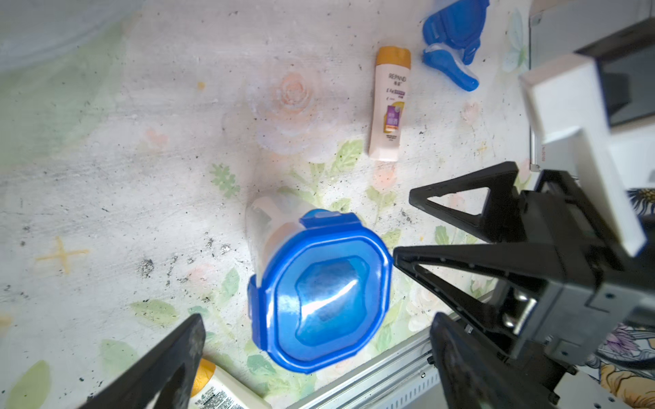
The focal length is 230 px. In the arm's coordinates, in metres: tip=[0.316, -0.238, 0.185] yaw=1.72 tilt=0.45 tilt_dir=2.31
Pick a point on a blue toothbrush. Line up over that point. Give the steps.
Blue toothbrush: at (451, 67)
Where the gripper would land: (300, 288)
Error right in the picture ≈ 0.256 m
Error up in the picture ≈ 0.162 m
Picture right, in the arm's axes = (cos(yaw), sin(yaw)) = (cos(1.72), sin(1.72)) = (-0.149, 0.989)
Picture up, in the arm's axes = (-sin(yaw), cos(yaw)) = (-0.989, -0.149)
Move = error right × picture right + error up × picture up = 0.256 × (-0.149, 0.989) + 0.162 × (-0.989, -0.149) = (-0.198, 0.229) m
Target = tip + move = (0.316, -0.238) + (-0.198, 0.229) = (0.118, -0.009) m
Length of the move = √((-0.198)² + 0.229²) = 0.303 m
Lined up before the move (within 0.02 m)? 0.303 ≥ 0.02, so no
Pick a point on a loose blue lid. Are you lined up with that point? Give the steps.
Loose blue lid: at (457, 24)
Where the gripper would land: (300, 288)
Error right in the picture ≈ 0.265 m
Error up in the picture ≈ 0.212 m
Picture right, in the arm's axes = (cos(yaw), sin(yaw)) = (cos(1.72), sin(1.72)) = (-0.149, 0.989)
Picture up, in the arm's axes = (-sin(yaw), cos(yaw)) = (-0.989, -0.149)
Move = error right × picture right + error up × picture up = 0.265 × (-0.149, 0.989) + 0.212 × (-0.989, -0.149) = (-0.249, 0.230) m
Target = tip + move = (0.316, -0.238) + (-0.249, 0.230) = (0.067, -0.008) m
Length of the move = √((-0.249)² + 0.230²) = 0.339 m
Lined up (within 0.02 m)? 0.339 ≥ 0.02, so no
